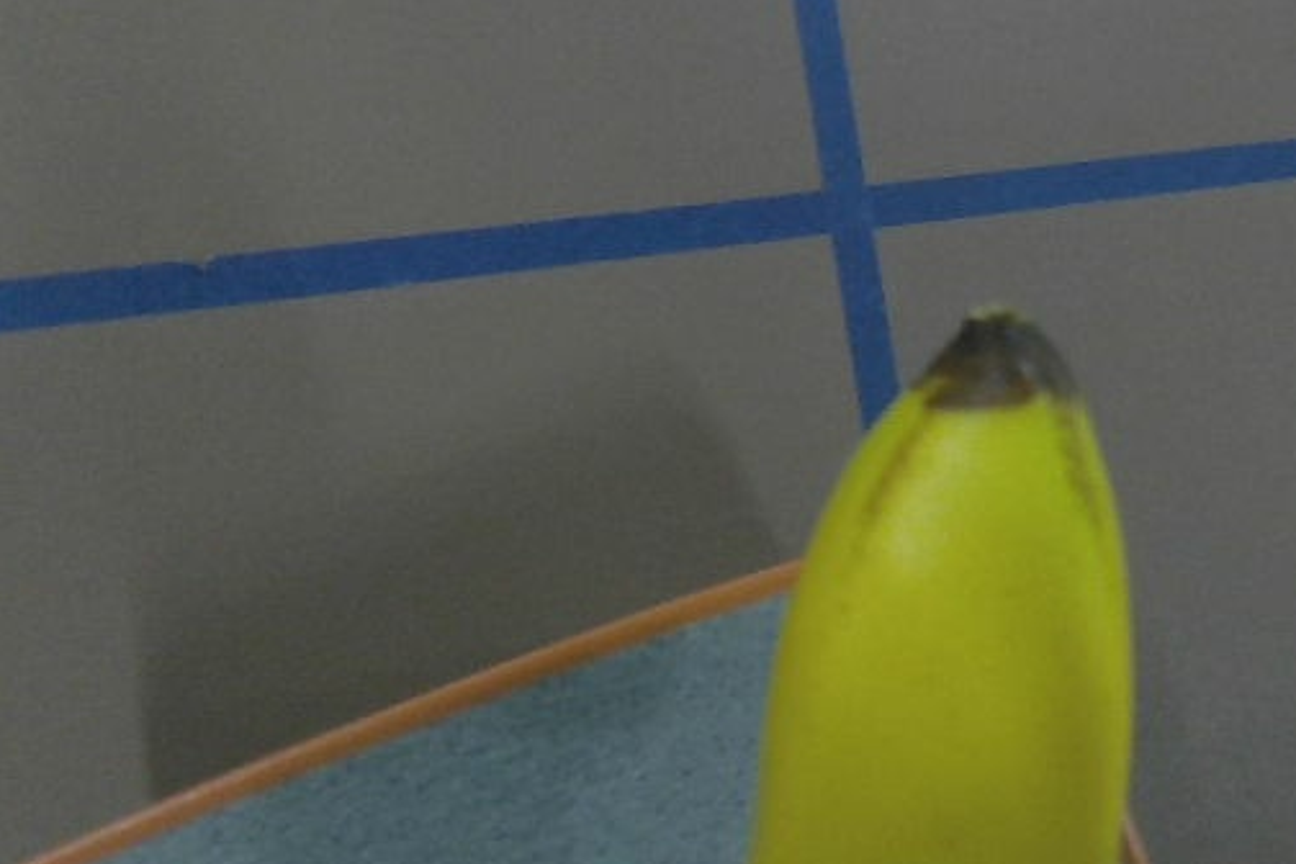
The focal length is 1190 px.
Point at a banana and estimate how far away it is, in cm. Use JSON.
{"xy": [945, 754], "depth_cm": 12.6}
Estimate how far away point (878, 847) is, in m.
0.123
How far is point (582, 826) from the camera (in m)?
0.214
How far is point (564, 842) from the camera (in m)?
0.213
